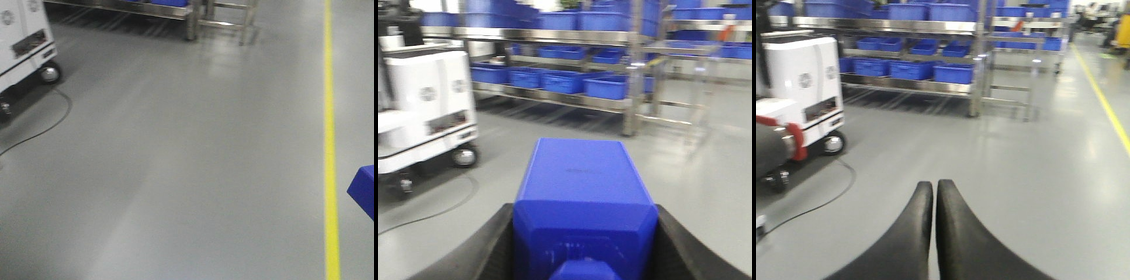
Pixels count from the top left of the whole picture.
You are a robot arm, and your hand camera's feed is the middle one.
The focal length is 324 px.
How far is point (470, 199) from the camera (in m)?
2.04
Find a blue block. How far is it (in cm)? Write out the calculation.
Position in the image: (583, 197)
Endpoints: (513, 226), (655, 226)
Size in pixels = 655 − 513 = 142 px
Real size ≈ 4.8 cm
Depth = focal length × real size / size in pixels = 324 × 4.8 / 142 = 11.0 cm
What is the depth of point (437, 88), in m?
2.09
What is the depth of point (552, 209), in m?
0.11
